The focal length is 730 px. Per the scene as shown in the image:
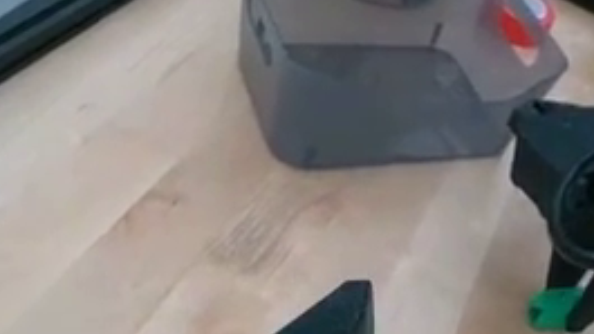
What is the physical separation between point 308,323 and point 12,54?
41.1 cm

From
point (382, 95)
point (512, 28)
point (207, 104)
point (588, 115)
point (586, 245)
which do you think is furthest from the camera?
point (512, 28)

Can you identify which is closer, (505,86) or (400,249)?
(400,249)

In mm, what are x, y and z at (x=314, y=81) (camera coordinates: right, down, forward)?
(11, -47, 406)

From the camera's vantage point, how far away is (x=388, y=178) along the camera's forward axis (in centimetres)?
47.0

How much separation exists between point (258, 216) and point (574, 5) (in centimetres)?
44.9

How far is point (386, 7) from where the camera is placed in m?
0.572

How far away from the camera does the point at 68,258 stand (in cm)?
38.2

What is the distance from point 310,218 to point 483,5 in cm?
24.2

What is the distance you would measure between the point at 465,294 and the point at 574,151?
120 mm

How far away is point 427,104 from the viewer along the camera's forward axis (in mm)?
438

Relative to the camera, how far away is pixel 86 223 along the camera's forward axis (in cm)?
39.9

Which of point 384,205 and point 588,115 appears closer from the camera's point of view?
point 588,115

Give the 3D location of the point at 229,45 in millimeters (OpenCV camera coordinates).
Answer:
(-45, -85, 528)

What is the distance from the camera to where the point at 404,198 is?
460mm

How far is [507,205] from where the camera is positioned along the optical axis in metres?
0.473

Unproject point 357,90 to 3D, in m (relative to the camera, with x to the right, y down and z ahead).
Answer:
(0.036, -0.043, 0.416)

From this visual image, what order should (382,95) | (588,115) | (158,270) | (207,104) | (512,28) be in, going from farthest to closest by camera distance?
(512,28)
(207,104)
(382,95)
(158,270)
(588,115)

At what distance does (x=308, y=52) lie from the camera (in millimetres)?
537

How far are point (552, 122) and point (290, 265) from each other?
0.161m

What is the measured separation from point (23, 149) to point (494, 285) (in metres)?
0.276

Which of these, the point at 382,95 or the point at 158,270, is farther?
the point at 382,95

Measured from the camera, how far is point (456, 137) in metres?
0.471
